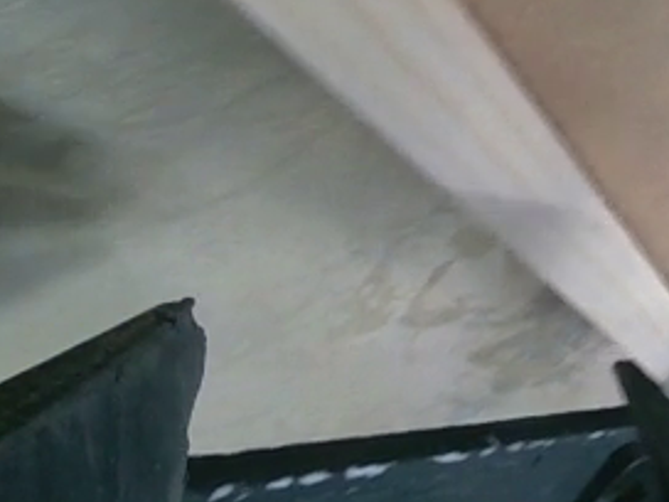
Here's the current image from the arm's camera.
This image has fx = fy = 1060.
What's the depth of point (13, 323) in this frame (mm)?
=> I'd estimate 172 mm.
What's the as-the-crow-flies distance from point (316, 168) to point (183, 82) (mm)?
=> About 37 mm apart.
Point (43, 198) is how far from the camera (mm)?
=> Close to 154 mm.
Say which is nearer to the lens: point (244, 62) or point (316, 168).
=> Point (244, 62), by the look of it.
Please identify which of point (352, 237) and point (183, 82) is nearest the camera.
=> Point (183, 82) is nearer.
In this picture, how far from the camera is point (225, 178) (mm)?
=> Depth: 172 mm.
